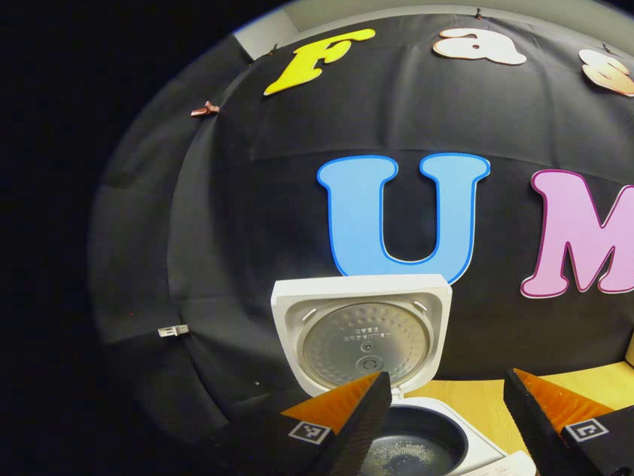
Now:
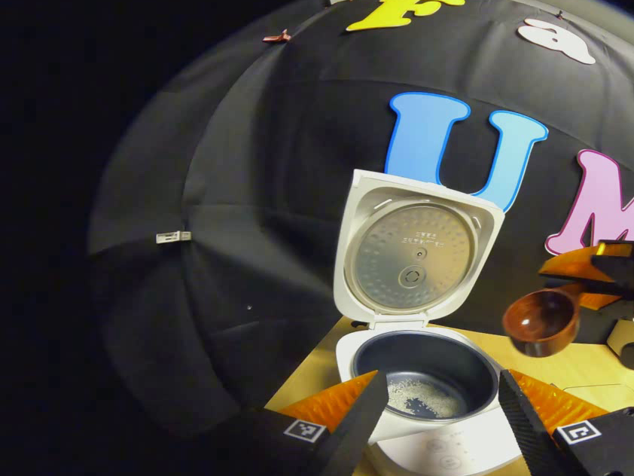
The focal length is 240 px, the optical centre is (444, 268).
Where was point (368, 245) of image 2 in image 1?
[313, 351]
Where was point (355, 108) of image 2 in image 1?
[288, 191]
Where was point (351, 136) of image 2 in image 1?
[296, 220]
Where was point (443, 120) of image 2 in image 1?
[373, 184]
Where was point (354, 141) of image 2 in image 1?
[299, 225]
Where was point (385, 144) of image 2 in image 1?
[325, 225]
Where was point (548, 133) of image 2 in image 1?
[490, 166]
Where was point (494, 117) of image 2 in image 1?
[424, 165]
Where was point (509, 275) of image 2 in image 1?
[492, 327]
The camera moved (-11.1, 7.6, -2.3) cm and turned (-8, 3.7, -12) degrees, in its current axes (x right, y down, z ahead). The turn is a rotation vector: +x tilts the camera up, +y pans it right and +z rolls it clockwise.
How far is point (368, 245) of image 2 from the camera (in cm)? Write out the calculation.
In image 1: (313, 351)
Lens distortion: too large to triangulate
Estimated depth ~ 29.7 cm
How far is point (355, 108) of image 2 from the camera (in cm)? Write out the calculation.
In image 1: (288, 191)
Lens distortion: too large to triangulate
Estimated depth ~ 36.9 cm
